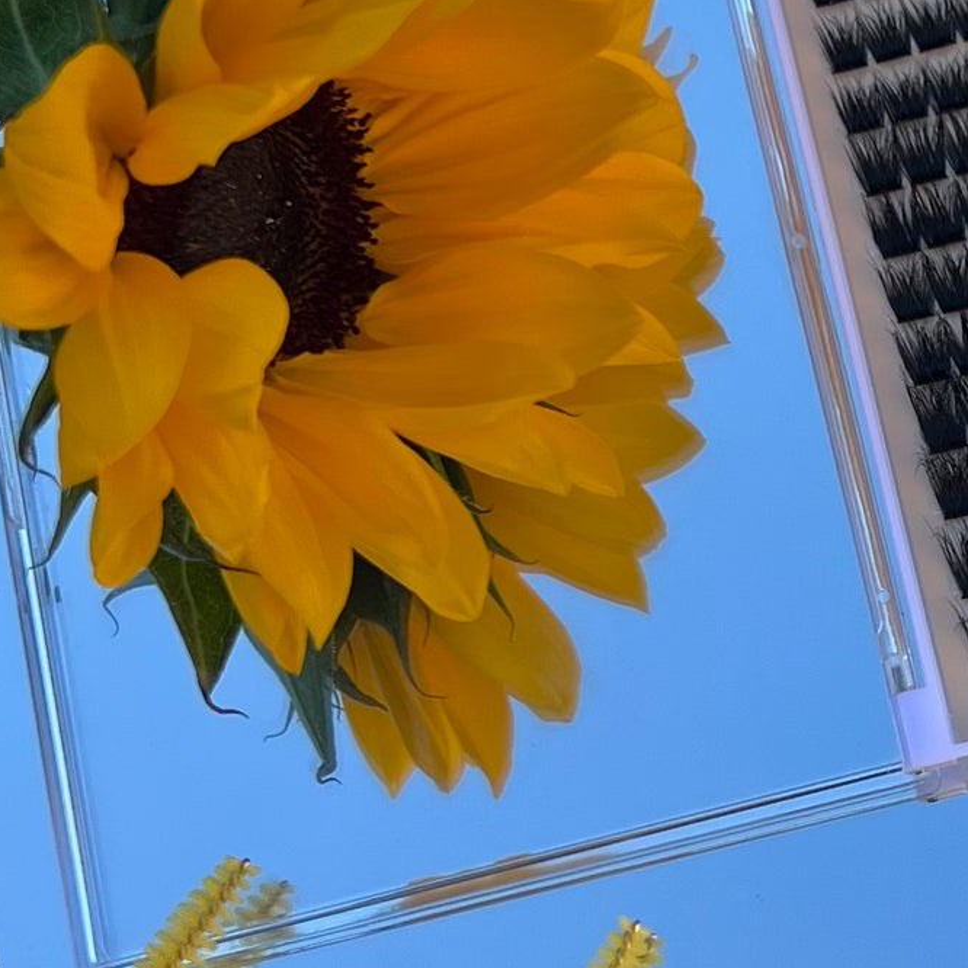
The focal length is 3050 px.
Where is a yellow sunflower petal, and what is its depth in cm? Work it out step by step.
Position in the image: (570, 217)
Edge pixels: (377, 242), (699, 199)
Apparent size = √((699 - 377)² + (242 - 199)²) = 325 px
Actual size ≈ 3.2 cm
Depth = focal length · actual size / apparent size = 3050 · 3.2 / 325 = 30.0 cm
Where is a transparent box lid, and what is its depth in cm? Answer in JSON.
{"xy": [651, 680], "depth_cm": 37.8}
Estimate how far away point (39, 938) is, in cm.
39.0
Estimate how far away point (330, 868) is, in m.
0.377
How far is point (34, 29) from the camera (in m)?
0.294
